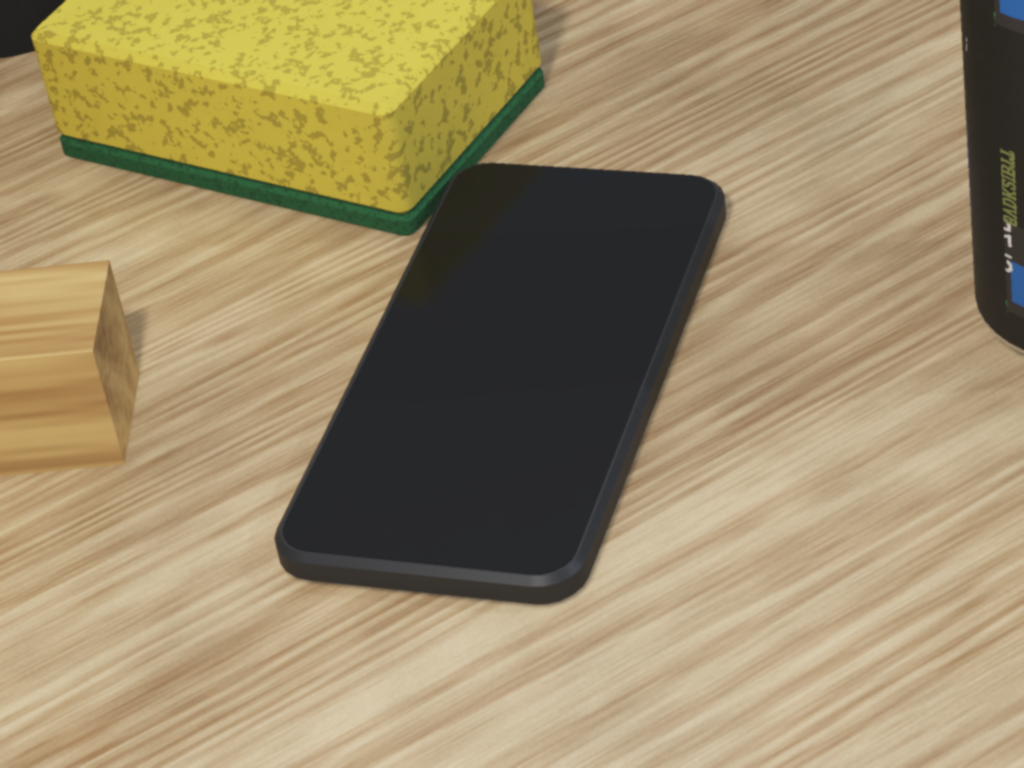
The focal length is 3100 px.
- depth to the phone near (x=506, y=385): 68.2 cm
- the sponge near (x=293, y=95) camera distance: 73.1 cm
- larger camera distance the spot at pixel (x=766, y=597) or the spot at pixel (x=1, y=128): the spot at pixel (x=1, y=128)
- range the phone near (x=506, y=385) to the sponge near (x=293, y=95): 9.8 cm
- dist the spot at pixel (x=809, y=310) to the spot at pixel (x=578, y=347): 5.5 cm
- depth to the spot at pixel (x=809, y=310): 70.1 cm
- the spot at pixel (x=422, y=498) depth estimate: 65.6 cm
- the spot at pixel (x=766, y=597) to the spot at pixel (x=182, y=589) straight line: 12.4 cm
